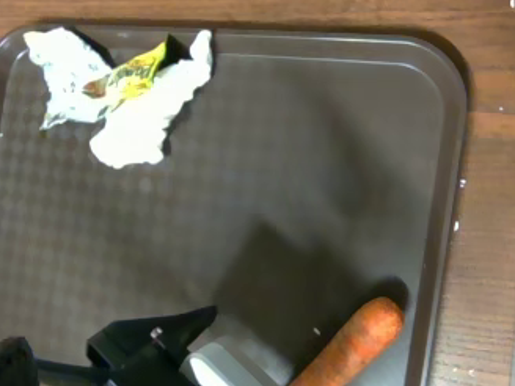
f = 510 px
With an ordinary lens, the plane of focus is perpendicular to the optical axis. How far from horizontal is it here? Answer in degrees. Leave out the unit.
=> 21
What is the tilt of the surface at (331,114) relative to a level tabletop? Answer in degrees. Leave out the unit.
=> 0
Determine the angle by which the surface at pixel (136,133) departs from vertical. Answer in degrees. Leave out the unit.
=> 75
